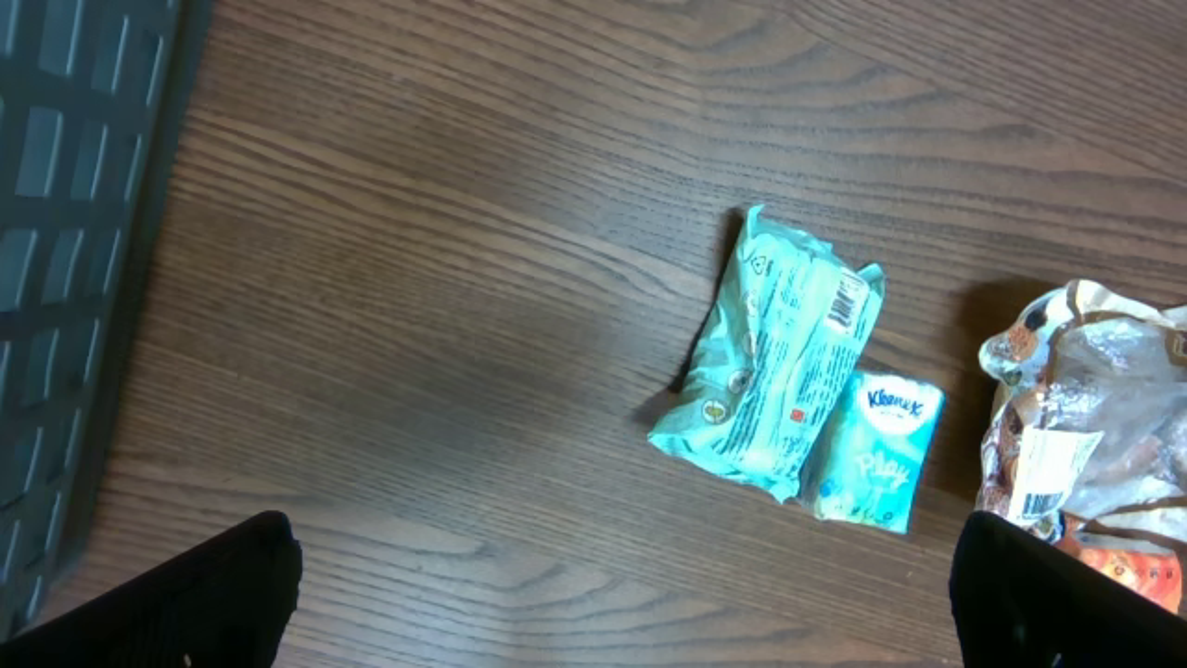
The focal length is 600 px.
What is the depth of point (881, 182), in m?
0.30
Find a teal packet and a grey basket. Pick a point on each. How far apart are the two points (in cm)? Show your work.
Teal packet: at (789, 323), depth ≈ 27.4 cm
Grey basket: at (97, 84), depth ≈ 19.1 cm
Difference across the image ≈ 25.9 cm
Depth difference = 27.4 − 19.1 = 8.3 cm
Distance = √(difference across the image² + depth difference²) = √(25.9² + 8.3²) = 27.2 cm
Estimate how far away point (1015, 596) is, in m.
0.07
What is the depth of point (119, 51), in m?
0.20
